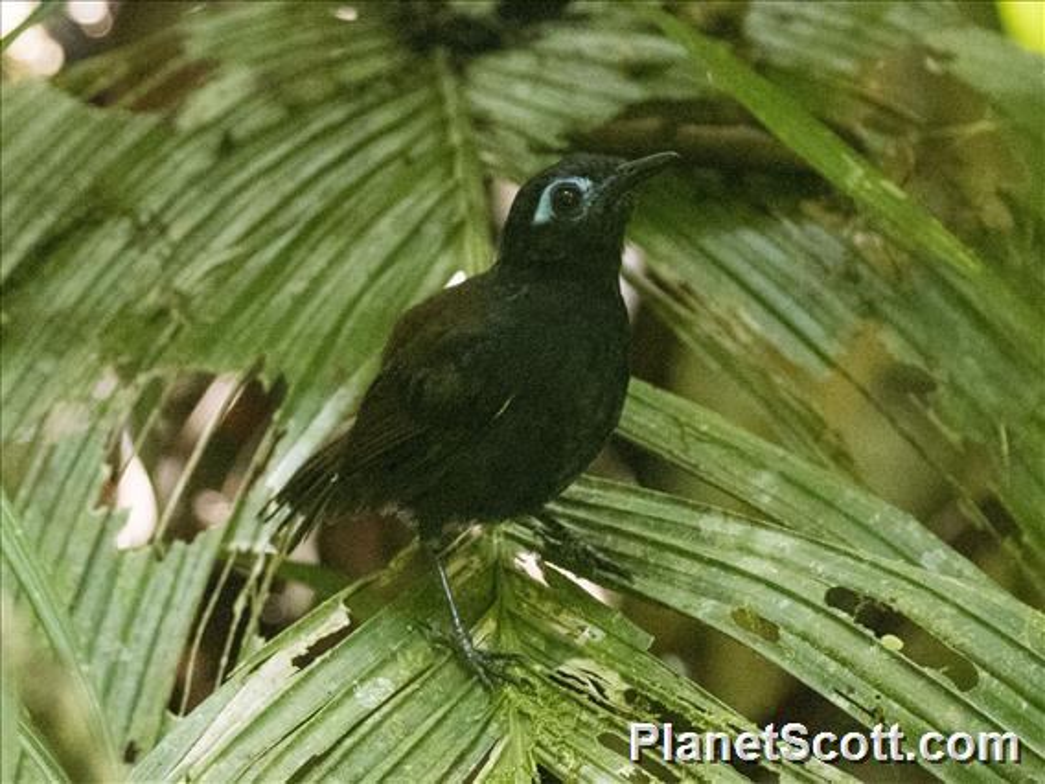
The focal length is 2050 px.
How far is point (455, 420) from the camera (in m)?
0.60
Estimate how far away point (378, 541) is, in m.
0.80
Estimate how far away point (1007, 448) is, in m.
0.62
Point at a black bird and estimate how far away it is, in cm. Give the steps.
Location: (495, 378)
Edge pixels: (297, 536), (661, 153)
Apparent size = √((661 − 297)² + (536 − 153)²) = 528 px
Actual size ≈ 15.5 cm
Distance = focal length × actual size ÷ apparent size = 2050 × 15.5 ÷ 528 = 60.2 cm
